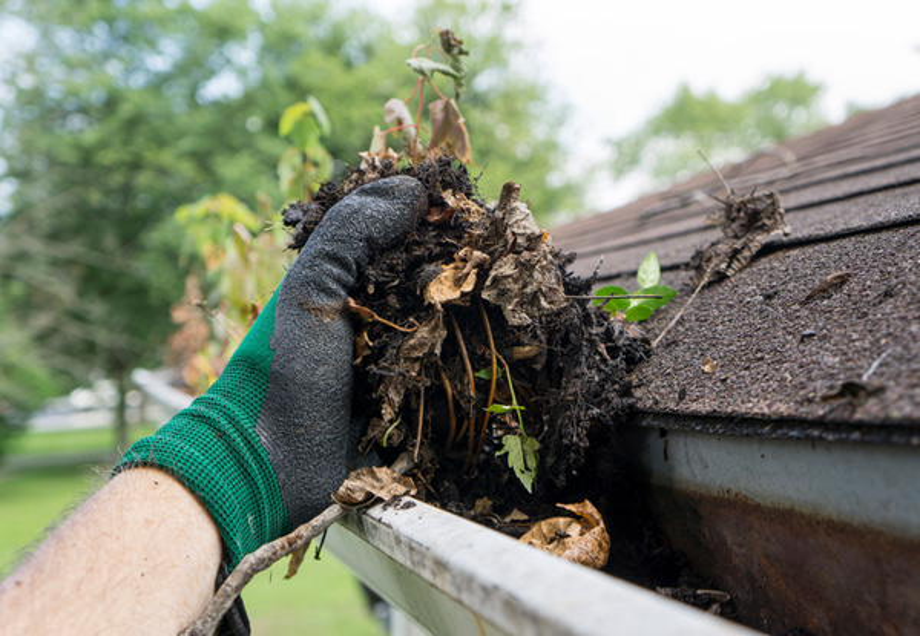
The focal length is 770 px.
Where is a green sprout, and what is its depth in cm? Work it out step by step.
Position in the image: (517, 440)
Endpoints: (499, 356), (532, 491)
Size in pixels = √((532 - 499)² + (491 - 356)²) = 139 px
True size ≈ 6.1 cm
Distance = focal length × true size / size in pixels = 770 × 6.1 / 139 = 33.8 cm
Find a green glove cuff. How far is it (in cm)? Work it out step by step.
Position in the image: (227, 449)
Endpoints: (230, 569), (276, 293)
Size in pixels = √((276 - 230)² + (569 - 293)²) = 280 px
True size ≈ 12.1 cm
Distance = focal length × true size / size in pixels = 770 × 12.1 / 280 = 33.3 cm
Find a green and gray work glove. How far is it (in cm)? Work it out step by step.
Position in the image: (284, 385)
Endpoints: (229, 566), (394, 177)
Size in pixels = √((394 - 229)² + (566 - 177)²) = 423 px
True size ≈ 19.0 cm
Distance = focal length × true size / size in pixels = 770 × 19.0 / 423 = 34.6 cm
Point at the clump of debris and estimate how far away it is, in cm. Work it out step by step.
Position in the image: (480, 350)
Endpoints: (385, 160), (554, 503)
Size in pixels = √((554 - 385)² + (503 - 160)²) = 382 px
True size ≈ 17.4 cm
Distance = focal length × true size / size in pixels = 770 × 17.4 / 382 = 35.1 cm
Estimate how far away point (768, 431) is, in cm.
26.3
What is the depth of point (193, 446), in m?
0.328
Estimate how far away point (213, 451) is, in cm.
32.9
